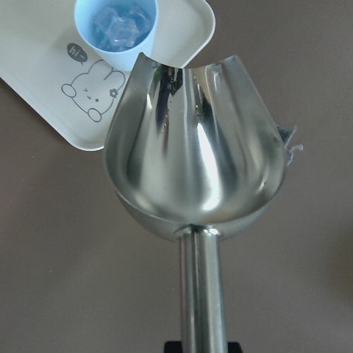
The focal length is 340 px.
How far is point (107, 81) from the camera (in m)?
0.386
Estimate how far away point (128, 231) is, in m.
0.386
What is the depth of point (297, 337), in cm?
38.5
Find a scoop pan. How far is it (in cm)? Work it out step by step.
Location: (194, 147)
Edges: (107, 172), (255, 218)
Apparent span = sqrt((255 - 107)^2 + (218 - 172)^2) = 155 px
Actual span: about 6.4 cm
Distance = focal length * actual span / apparent span = 340 * 6.4 / 155 = 14.0 cm
